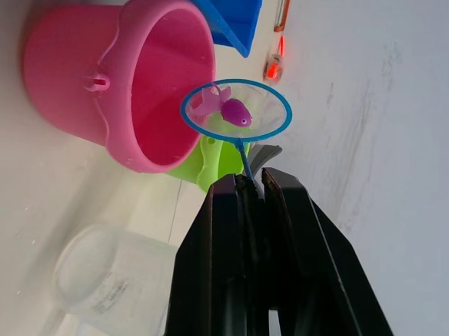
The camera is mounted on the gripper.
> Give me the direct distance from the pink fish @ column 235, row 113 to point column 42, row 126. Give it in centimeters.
14.1 centimeters.
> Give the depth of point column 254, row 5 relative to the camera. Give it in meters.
0.319 meters.
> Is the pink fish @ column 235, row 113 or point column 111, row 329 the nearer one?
The pink fish @ column 235, row 113.
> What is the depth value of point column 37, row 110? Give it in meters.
0.210 meters.
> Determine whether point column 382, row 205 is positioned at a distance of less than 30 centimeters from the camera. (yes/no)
No.
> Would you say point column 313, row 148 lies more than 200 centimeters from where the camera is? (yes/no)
No.
